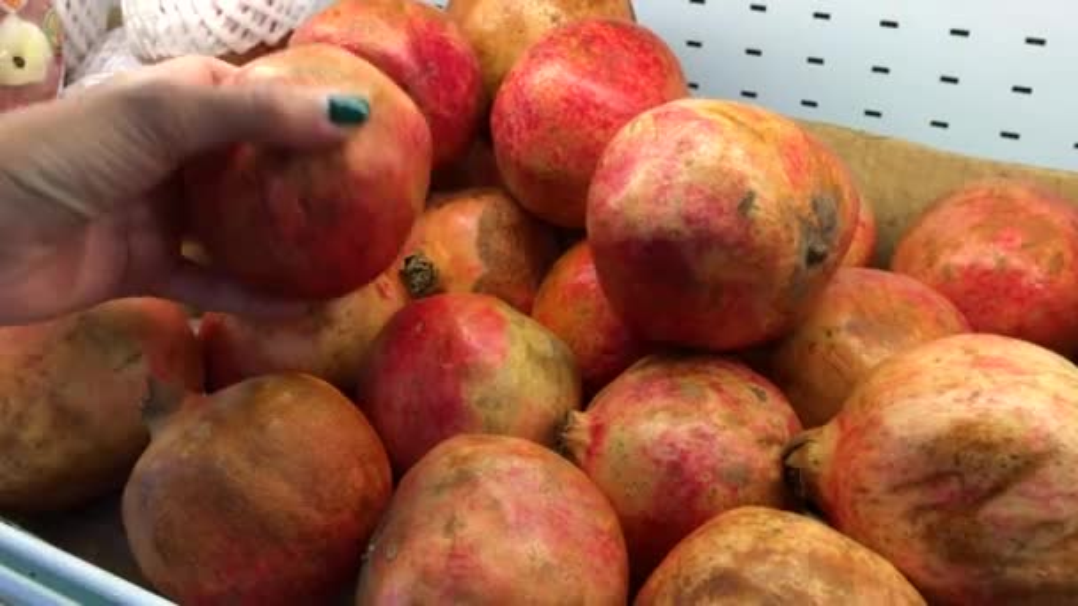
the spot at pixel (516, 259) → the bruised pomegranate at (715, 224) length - 16.9 centimetres
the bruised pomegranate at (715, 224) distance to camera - 63.9 centimetres
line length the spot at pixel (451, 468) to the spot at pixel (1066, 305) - 27.9 centimetres
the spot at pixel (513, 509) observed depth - 60.6 centimetres
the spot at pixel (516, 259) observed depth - 79.2 centimetres
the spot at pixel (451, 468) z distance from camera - 62.6 centimetres
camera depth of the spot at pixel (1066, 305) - 74.0 centimetres
